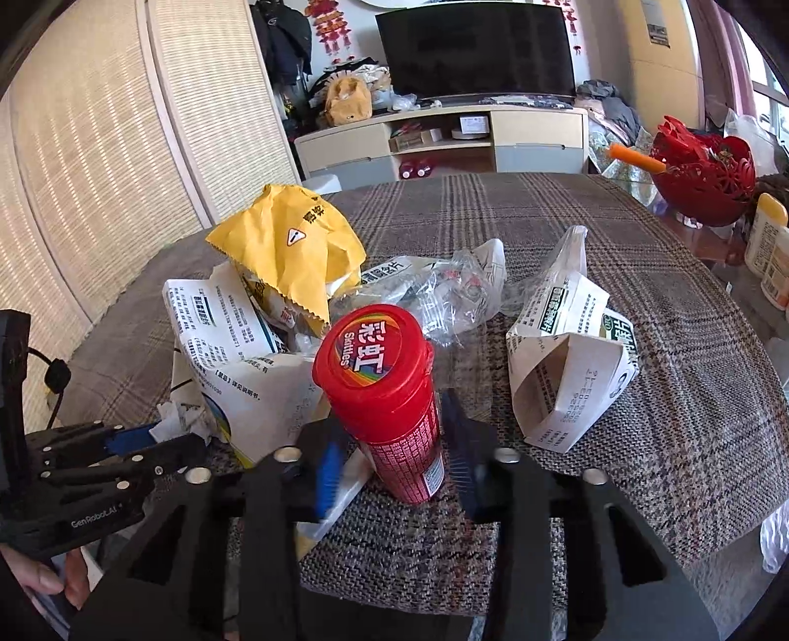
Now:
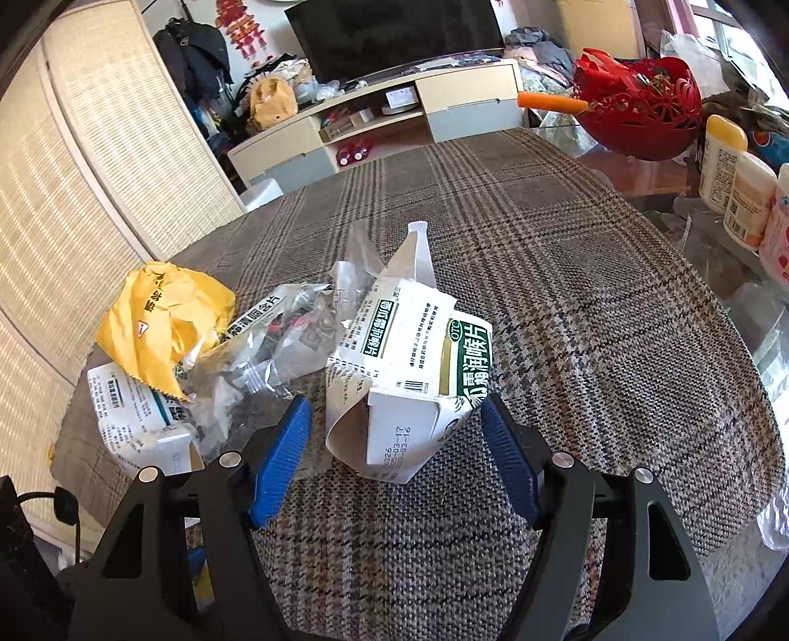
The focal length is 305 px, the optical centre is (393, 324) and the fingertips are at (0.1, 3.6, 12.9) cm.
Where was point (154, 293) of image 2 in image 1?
[316, 207]
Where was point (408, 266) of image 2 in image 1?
[576, 261]
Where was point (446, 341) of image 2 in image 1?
[601, 329]
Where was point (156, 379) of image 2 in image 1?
[303, 293]
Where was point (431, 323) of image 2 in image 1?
[591, 311]
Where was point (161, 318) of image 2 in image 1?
[320, 234]
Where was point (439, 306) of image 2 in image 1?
[597, 299]
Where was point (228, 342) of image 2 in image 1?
[369, 286]
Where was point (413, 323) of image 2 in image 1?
[578, 309]
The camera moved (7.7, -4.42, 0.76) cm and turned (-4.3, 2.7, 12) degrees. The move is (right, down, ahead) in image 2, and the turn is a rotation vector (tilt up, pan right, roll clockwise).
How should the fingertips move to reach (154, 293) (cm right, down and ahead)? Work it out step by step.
Match in image 1: (316, 207)
Lens distortion: too large to triangulate
Depth by eye ≈ 13.6 cm
Right of the camera ≈ -13.9 cm
Down from the camera ≈ -1.8 cm
From the fingertips = (right, down, depth) - fingertips = (-13.9, -1.8, 13.6) - (0.1, 3.6, 12.9) = (-14.0, -5.4, 0.7) cm
Would closing now pinch that exact spot? no
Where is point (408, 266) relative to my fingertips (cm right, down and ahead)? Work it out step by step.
Match in image 1: (576, 261)
Lens distortion: too large to triangulate
Depth by eye ≈ 13.2 cm
Right of the camera = (x - centre x) * depth / focal length = (408 - 393) * 13.2 / 305 = 0.6 cm
Down from the camera = (y - centre y) * depth / focal length = (266 - 324) * 13.2 / 305 = -2.5 cm
From the fingertips = (right, down, depth) - fingertips = (0.6, -2.5, 13.2) - (0.1, 3.6, 12.9) = (0.5, -6.1, 0.3) cm
Would closing now pinch that exact spot? no
